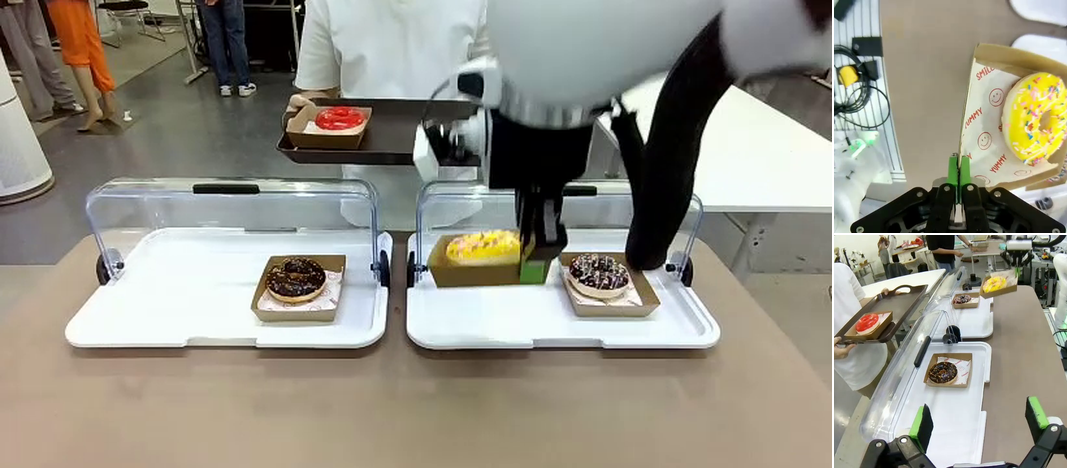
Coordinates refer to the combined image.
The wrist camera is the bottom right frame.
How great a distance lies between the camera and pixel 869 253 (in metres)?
4.13

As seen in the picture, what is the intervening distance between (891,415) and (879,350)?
1.933 feet

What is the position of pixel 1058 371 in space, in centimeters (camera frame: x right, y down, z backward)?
(35.2, 6.4, -49.9)

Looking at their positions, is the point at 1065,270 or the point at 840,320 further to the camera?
the point at 1065,270

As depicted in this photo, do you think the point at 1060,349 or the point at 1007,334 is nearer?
the point at 1007,334

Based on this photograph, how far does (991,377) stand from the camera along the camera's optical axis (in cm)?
54.2

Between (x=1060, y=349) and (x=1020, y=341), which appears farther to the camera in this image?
(x=1060, y=349)

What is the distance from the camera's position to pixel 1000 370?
1.819 feet

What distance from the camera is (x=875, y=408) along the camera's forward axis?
333mm

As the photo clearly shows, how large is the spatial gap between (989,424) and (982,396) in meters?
0.08

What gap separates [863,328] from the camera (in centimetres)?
52.3

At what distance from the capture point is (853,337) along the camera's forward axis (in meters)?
0.53

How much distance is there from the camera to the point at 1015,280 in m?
0.56

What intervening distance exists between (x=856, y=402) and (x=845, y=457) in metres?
0.65

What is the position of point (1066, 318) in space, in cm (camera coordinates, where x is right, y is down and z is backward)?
(65.3, -19.0, -83.5)

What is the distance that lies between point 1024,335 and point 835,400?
2.16 m

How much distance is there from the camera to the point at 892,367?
0.41 metres
